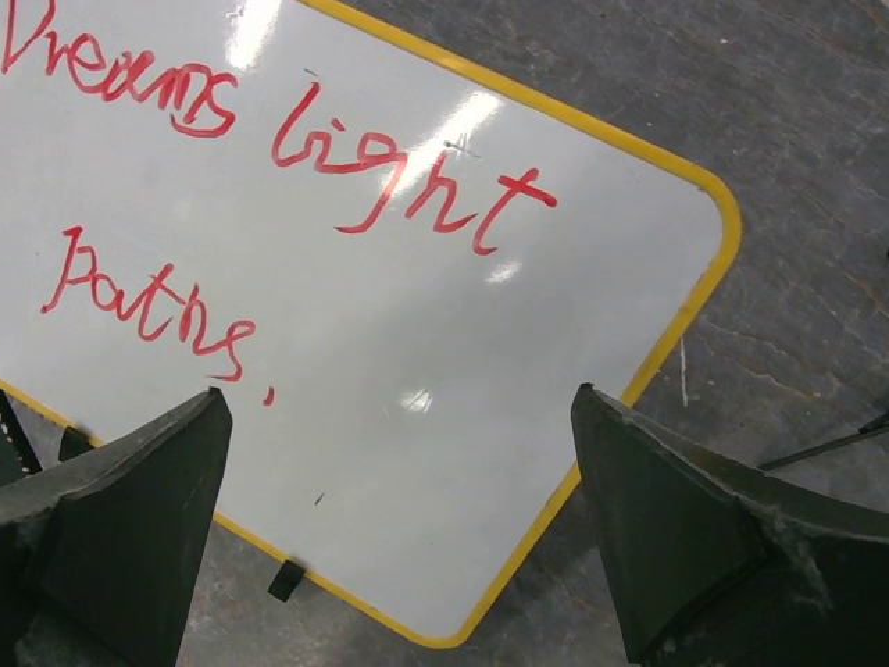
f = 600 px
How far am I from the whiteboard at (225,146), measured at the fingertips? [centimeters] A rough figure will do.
Roughly 17 cm.
